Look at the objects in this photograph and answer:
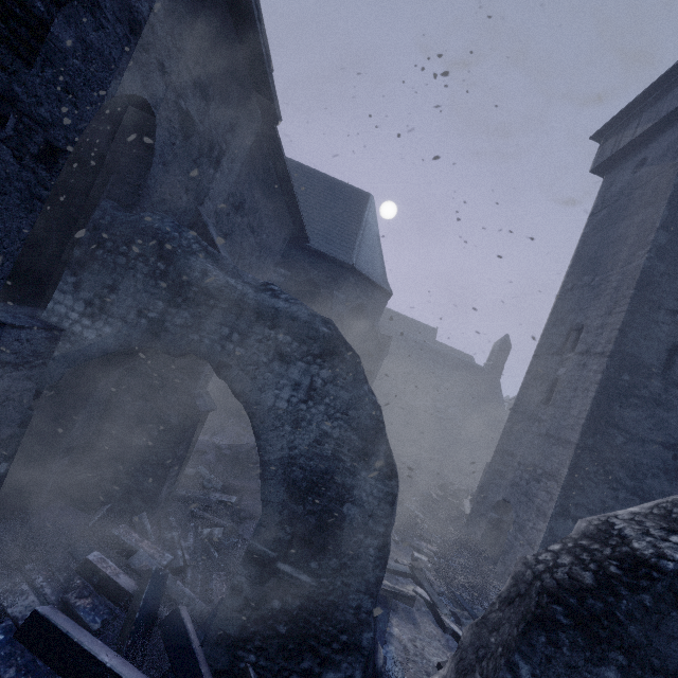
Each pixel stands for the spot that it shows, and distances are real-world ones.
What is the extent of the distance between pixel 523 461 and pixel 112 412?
10127mm

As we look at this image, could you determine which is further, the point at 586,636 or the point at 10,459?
the point at 10,459

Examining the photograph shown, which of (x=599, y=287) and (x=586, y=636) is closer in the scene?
(x=586, y=636)

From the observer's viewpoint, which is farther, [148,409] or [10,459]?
[148,409]

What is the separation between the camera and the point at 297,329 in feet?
12.2

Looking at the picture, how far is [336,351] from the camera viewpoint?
3668 mm

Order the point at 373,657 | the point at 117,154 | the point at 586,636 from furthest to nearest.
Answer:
1. the point at 117,154
2. the point at 373,657
3. the point at 586,636

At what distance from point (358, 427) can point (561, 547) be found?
200 cm

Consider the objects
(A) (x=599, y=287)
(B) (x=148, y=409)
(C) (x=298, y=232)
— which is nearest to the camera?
(B) (x=148, y=409)

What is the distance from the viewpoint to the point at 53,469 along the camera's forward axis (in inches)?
180

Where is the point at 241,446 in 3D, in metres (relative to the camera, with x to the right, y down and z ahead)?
(-2.47, 2.71, 8.55)

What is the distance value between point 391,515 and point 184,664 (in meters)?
2.34

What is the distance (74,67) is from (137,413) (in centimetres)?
428

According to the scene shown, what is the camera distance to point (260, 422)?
3617 mm

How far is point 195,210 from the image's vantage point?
537 cm

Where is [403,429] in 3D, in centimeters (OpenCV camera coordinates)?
(530, 749, 2802)

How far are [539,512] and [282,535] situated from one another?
7.67 m

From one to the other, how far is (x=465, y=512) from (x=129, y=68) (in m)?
15.0

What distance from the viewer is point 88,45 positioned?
9.54 feet

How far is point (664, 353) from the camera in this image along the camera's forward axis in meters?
8.29

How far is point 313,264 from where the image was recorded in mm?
14523

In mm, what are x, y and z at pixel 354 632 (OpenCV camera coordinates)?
(150, 2866, 3305)

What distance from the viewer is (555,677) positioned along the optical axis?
2217 millimetres
